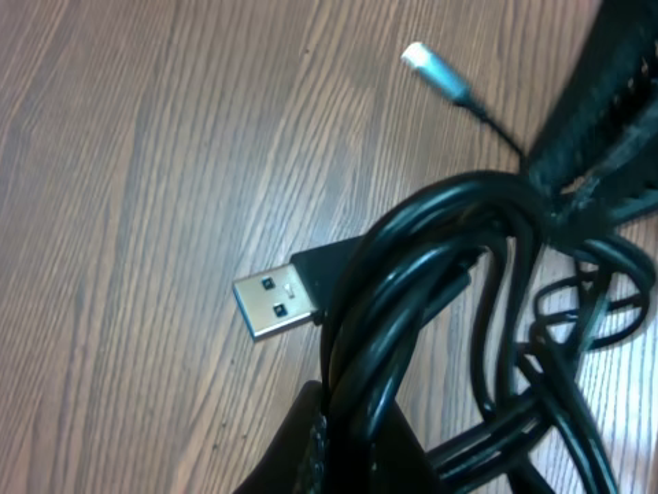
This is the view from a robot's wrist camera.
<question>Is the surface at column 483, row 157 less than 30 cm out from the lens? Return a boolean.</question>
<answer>false</answer>
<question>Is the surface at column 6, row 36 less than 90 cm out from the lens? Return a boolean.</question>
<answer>true</answer>
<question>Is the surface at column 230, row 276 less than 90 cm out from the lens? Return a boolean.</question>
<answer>true</answer>
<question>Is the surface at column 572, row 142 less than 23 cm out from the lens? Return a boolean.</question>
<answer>true</answer>
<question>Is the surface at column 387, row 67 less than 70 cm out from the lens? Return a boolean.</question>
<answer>true</answer>
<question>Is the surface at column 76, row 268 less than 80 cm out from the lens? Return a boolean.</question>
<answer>true</answer>
